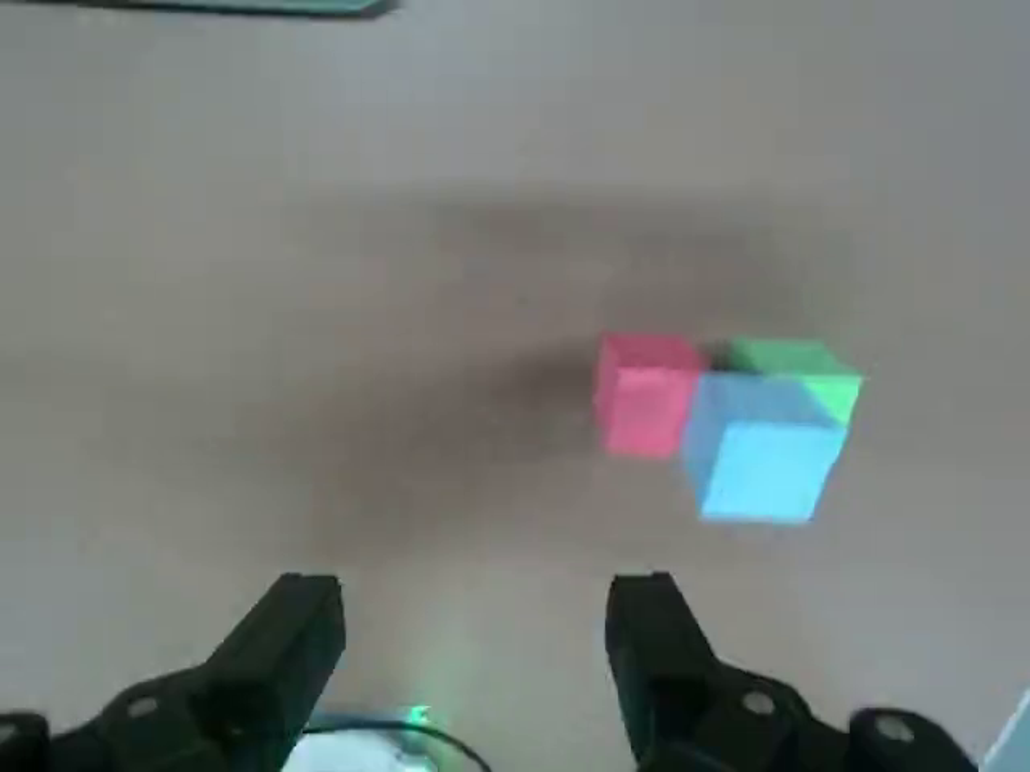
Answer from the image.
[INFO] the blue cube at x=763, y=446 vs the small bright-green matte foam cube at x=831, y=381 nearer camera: The blue cube.
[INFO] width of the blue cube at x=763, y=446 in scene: 8.5cm.
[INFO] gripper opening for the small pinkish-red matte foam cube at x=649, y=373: 6.2cm.
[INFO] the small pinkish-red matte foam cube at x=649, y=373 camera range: 37.1cm.
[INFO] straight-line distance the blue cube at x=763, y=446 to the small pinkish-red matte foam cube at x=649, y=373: 7.9cm.
